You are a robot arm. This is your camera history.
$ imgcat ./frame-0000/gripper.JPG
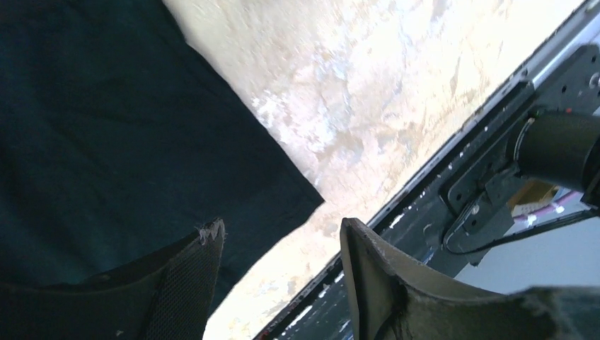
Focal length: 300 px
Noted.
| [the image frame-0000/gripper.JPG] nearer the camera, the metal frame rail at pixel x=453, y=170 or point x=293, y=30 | Point x=293, y=30 |
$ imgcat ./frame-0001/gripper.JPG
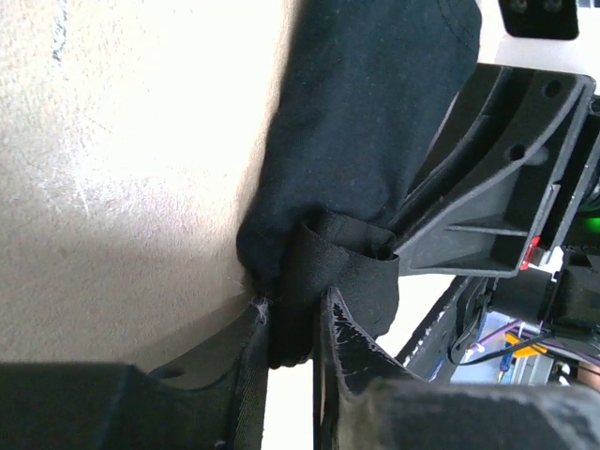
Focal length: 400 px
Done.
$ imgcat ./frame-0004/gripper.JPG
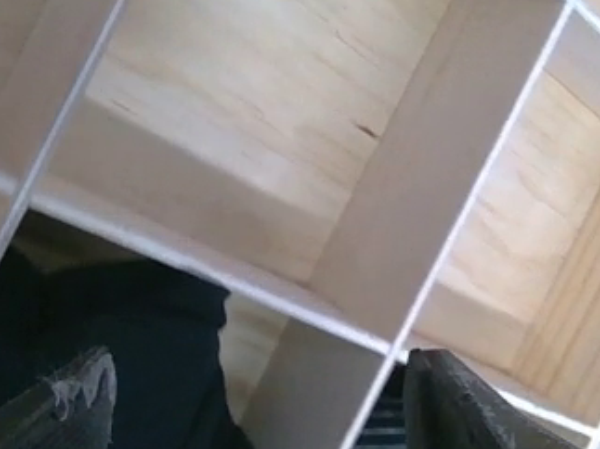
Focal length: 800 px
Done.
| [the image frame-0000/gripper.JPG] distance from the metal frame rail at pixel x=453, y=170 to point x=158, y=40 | 25 centimeters |
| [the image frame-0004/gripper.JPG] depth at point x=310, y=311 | 20 centimeters |
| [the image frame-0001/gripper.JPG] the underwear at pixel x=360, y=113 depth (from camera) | 15 centimeters |
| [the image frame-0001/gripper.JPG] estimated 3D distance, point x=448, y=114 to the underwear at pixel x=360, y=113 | 7 centimeters |
